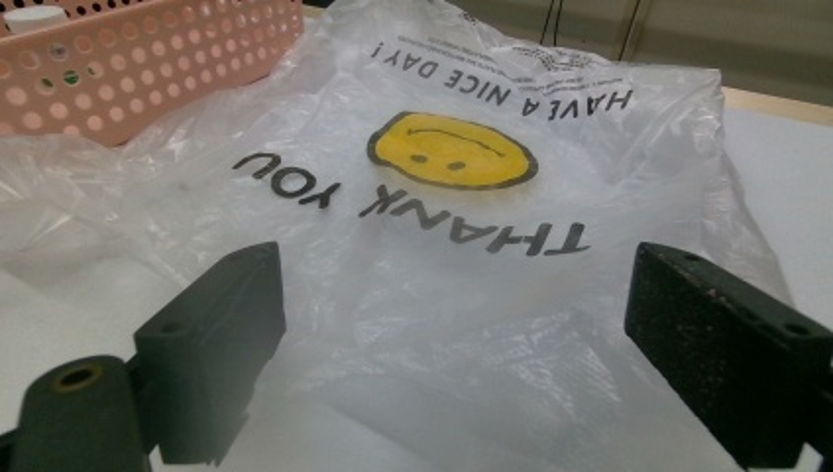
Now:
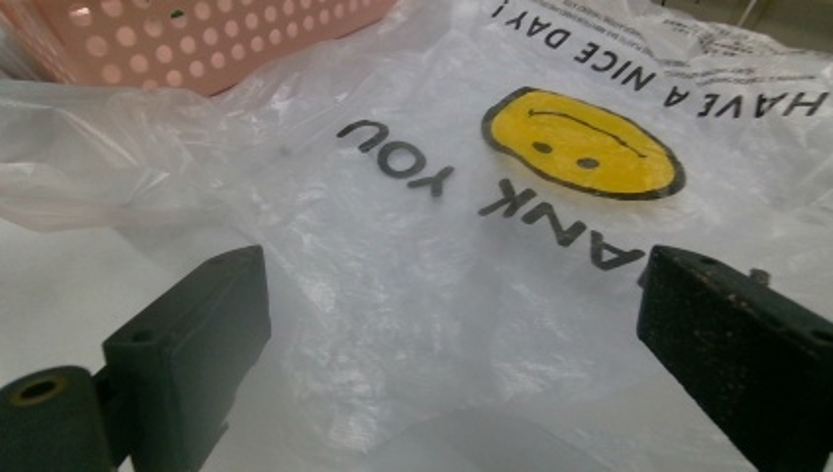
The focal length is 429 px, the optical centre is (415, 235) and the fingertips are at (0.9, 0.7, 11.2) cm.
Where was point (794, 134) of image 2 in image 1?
[615, 124]
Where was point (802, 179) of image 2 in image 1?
[623, 157]
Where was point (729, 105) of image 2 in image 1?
[569, 108]
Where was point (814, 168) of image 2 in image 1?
[630, 147]
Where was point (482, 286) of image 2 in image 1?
[356, 271]
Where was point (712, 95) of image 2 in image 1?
[555, 102]
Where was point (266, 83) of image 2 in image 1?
[164, 130]
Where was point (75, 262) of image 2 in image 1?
out of view
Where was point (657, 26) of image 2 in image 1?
[506, 52]
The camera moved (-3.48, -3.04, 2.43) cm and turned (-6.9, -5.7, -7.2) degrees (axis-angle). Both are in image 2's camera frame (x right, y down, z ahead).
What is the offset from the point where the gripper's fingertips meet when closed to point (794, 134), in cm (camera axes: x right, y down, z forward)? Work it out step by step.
In image 1: (615, 124)
Lens distortion: small
Without the rotation = (615, 124) rotated by (6.9, 5.7, 7.2) degrees = (696, 91)
Shift in x = 696 - 794 = -98 px
Pixels from centre = 696 - 415 = 281 px
Depth = (focal length * move right - pixels from centre * move ahead) / shift = (429 * (-3.48) - 281 * 2.43) / (-98) = (-1492.92 - 682.83) / (-98) = -2175.75 / (-98) = 22.2 cm
Right of the camera ≈ 19.8 cm
Down from the camera ≈ -5.2 cm
Offset = (right, down, depth) - fingertips = (19.8, -5.2, 22.2) - (0.9, 0.7, 11.2) = (18.9, -5.9, 11.0) cm
If I closed now, would that point be between the fingertips? no
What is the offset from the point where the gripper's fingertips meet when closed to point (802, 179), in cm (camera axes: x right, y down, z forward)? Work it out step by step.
In image 1: (623, 157)
Lens distortion: small
Without the rotation = (623, 157) rotated by (6.9, 5.7, 7.2) degrees = (698, 128)
Shift in x = 698 - 802 = -104 px
Pixels from centre = 698 - 415 = 283 px
Depth = (focal length * move right - pixels from centre * move ahead) / shift = (429 * (-3.48) - 283 * 2.43) / (-104) = (-1492.92 - 687.69) / (-104) = -2180.61 / (-104) = 21.0 cm
Right of the camera ≈ 19.2 cm
Down from the camera ≈ -2.7 cm
Offset = (right, down, depth) - fingertips = (19.2, -2.7, 21.0) - (0.9, 0.7, 11.2) = (18.3, -3.4, 9.8) cm
If I closed now, would that point be between the fingertips? no
